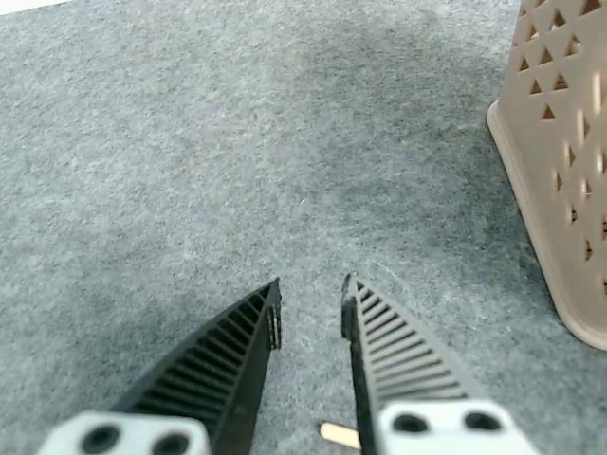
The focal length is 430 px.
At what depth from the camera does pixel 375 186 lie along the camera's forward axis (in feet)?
0.727

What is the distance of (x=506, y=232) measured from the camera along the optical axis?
195mm

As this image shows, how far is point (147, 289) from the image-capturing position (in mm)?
213

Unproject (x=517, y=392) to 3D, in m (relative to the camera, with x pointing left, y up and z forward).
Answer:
(-0.080, -0.061, 0.160)

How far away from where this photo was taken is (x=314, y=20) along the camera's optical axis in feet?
1.012

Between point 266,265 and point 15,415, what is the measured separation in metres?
0.130

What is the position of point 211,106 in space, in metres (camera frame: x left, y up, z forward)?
(0.059, 0.078, 0.277)

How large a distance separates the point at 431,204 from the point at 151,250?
0.145 m

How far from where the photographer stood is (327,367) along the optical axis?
0.581 feet

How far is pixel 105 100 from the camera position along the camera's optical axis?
0.300m

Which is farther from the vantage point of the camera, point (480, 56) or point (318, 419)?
point (480, 56)

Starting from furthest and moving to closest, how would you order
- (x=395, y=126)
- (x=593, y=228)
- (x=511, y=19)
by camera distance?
(x=511, y=19), (x=395, y=126), (x=593, y=228)

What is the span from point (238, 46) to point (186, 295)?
19.0 cm

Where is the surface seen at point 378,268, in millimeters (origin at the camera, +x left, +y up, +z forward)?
(-35, -19, 196)

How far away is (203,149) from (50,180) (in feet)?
0.324

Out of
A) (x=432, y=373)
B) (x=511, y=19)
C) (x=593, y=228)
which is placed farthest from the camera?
(x=511, y=19)

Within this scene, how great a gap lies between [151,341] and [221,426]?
13.2 centimetres

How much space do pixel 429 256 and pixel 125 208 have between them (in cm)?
16.7

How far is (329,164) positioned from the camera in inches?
9.23

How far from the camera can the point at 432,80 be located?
0.256 meters

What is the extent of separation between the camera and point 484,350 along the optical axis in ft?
0.557

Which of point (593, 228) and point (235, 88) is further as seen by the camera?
point (235, 88)

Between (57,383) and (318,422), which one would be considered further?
(57,383)
